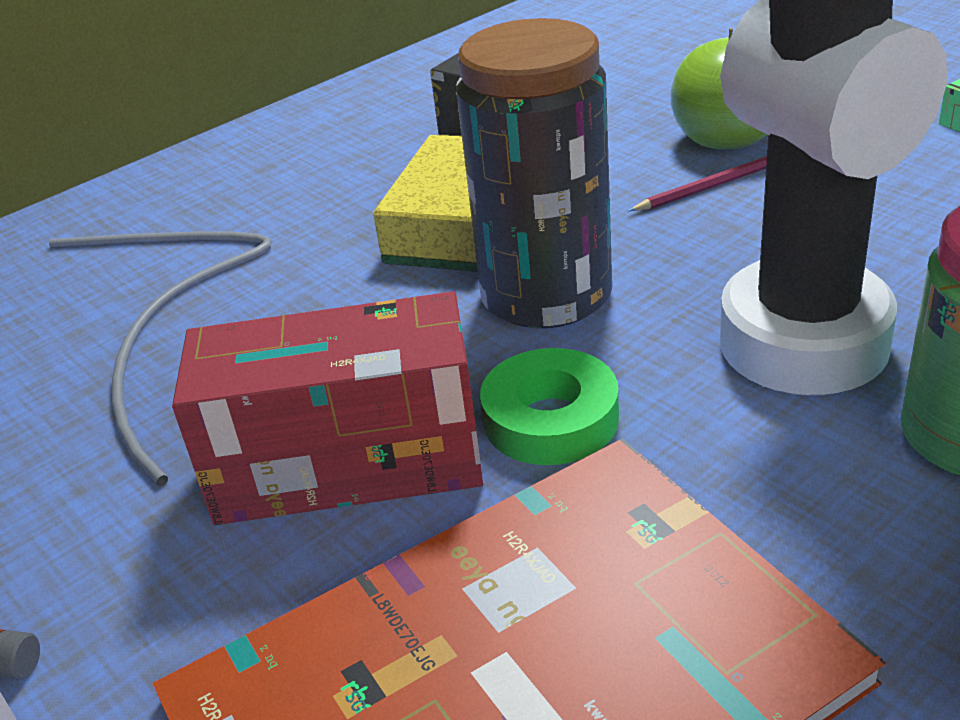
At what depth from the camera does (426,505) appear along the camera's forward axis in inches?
20.23

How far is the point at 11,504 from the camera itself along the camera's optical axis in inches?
21.38

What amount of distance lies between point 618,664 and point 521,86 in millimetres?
272

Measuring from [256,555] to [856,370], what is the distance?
301 mm

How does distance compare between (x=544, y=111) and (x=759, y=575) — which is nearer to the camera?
(x=759, y=575)

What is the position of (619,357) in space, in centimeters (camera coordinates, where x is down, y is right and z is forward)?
(-0.1, 7.5, 58.9)

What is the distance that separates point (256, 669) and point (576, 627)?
0.418 feet

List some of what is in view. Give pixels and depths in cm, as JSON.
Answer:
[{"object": "book", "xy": [549, 623], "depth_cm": 43.6}, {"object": "jar", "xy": [537, 169], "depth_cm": 54.9}]

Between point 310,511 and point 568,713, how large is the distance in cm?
17.2

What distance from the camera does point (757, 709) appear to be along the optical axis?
1.298 feet

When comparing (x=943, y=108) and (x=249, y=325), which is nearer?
(x=249, y=325)

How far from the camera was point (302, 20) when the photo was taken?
2.925ft

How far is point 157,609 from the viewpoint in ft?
1.572

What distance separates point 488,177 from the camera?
56.3cm

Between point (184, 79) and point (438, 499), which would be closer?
point (438, 499)

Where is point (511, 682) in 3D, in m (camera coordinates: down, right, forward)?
(0.122, 0.012, 0.415)

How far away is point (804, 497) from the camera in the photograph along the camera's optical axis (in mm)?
494

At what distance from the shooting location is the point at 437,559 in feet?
1.537
